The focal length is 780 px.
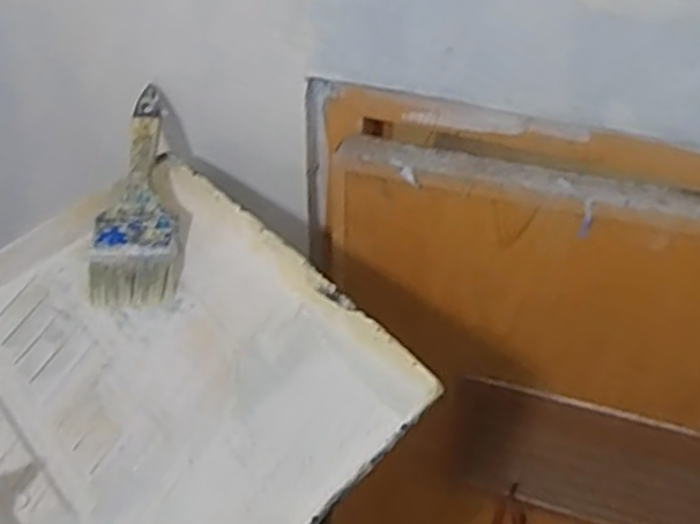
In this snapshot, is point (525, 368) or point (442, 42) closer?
point (442, 42)

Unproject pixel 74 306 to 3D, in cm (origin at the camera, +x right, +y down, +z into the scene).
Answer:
(-23.0, 3.7, 63.9)

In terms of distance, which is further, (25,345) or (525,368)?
(525,368)

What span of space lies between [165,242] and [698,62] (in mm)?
426

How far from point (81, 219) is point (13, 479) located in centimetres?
22.6

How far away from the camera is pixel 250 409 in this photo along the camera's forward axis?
0.596 m

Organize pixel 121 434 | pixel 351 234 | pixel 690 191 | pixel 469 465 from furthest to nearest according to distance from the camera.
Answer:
pixel 469 465, pixel 351 234, pixel 690 191, pixel 121 434

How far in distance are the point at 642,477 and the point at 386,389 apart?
15.66 inches

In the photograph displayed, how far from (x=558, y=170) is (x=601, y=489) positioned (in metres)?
0.399

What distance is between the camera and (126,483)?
565 mm

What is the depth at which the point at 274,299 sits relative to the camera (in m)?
0.640

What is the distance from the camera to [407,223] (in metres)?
0.709

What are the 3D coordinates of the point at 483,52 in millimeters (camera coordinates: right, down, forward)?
(100, -159, 589)

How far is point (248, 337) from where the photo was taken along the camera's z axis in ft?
2.054

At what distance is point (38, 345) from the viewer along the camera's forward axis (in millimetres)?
617

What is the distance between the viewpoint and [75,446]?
572 mm

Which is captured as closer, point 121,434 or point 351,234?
point 121,434

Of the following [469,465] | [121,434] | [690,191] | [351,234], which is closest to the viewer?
[121,434]

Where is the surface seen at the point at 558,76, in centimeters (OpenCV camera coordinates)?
(15.3, -13.8, 58.6)

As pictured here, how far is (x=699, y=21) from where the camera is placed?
520 millimetres

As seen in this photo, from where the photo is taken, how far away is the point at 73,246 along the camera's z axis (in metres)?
0.669

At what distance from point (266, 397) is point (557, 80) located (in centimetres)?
32.3

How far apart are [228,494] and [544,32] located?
400 mm
